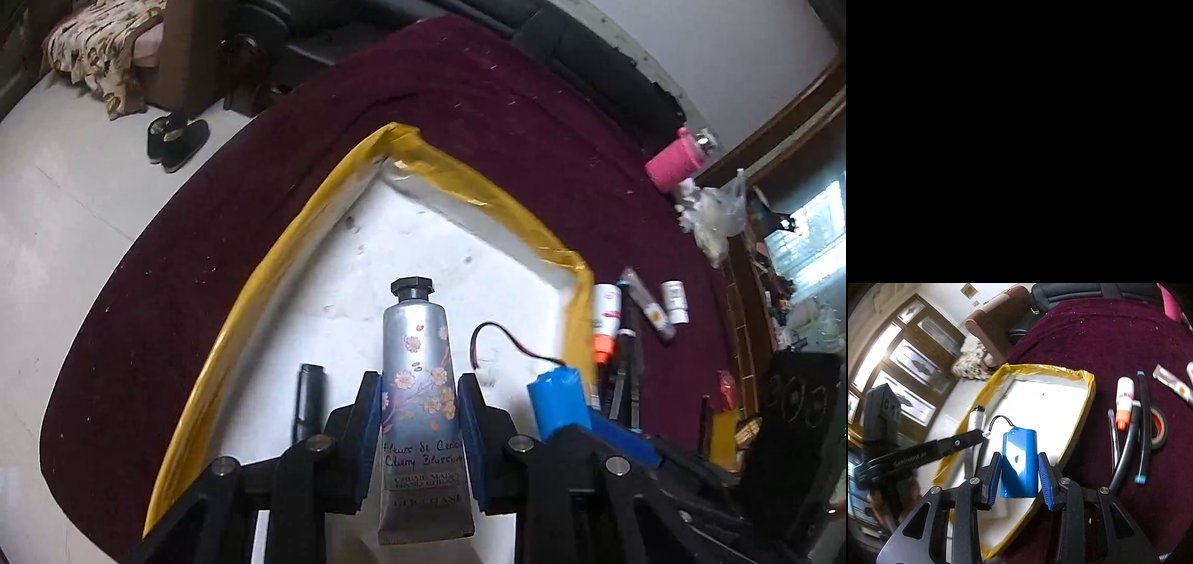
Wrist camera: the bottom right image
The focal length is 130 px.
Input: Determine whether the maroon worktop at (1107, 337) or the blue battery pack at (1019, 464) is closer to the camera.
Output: the blue battery pack
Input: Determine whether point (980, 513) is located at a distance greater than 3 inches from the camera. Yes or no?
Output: yes
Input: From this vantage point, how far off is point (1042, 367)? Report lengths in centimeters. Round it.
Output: 19 centimeters
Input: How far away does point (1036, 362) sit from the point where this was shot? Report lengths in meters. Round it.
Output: 0.27 meters
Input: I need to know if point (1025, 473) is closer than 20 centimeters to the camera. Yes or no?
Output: yes
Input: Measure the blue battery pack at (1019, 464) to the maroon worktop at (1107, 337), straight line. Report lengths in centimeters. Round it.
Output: 31 centimeters
